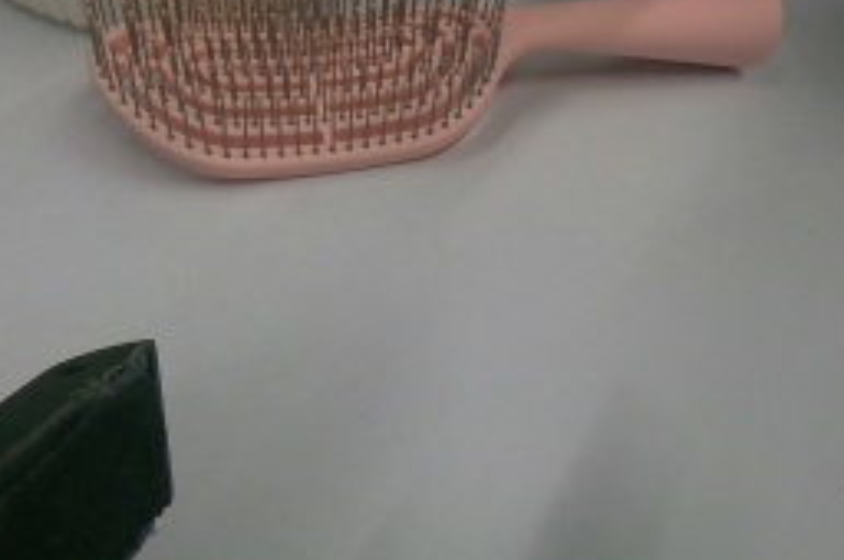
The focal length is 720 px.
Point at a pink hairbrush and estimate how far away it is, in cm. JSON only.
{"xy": [314, 70], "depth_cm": 21.9}
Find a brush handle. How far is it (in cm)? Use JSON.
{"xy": [710, 24], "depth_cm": 24.3}
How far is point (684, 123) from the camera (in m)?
0.245
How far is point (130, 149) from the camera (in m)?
0.205
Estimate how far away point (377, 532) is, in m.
0.145
